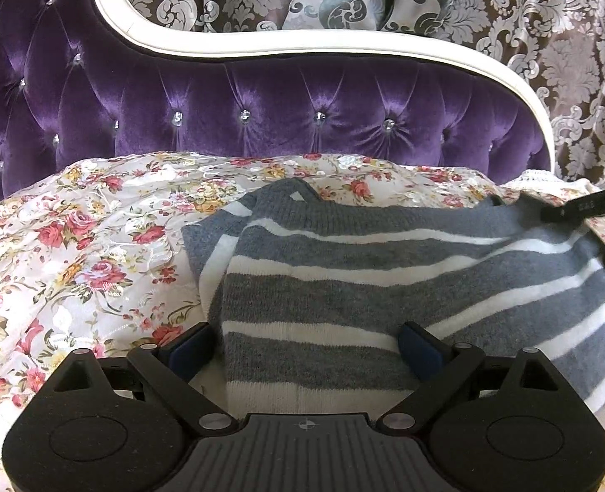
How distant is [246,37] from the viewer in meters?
0.34

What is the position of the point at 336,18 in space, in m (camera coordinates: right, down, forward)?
(0.045, -0.311, 0.342)

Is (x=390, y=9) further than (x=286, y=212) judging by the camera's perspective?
Yes

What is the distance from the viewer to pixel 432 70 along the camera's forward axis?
0.36 m

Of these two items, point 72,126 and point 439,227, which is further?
point 72,126

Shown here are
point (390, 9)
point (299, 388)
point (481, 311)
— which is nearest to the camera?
point (299, 388)

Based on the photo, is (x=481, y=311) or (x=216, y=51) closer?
(x=481, y=311)

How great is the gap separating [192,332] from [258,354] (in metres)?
0.03

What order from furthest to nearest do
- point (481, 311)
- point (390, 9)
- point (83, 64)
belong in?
point (390, 9), point (83, 64), point (481, 311)

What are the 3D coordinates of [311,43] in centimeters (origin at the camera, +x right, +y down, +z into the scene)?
(1.0, -26.9, 35.0)

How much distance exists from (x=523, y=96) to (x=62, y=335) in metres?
0.64

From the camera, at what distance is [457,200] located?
11.96 inches

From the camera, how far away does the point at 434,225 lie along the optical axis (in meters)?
0.22

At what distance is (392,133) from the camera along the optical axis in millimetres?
382

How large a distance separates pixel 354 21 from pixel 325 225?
13.12 inches

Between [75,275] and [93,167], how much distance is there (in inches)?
8.55

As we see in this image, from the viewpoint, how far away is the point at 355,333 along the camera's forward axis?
0.13 m

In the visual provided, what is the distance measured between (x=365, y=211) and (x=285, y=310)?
11.9 centimetres

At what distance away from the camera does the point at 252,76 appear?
1.149ft

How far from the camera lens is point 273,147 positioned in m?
0.38

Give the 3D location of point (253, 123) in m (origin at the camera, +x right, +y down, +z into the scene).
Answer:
(-0.063, -0.156, 0.372)

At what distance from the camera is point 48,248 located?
164mm

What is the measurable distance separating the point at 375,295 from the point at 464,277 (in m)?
0.06
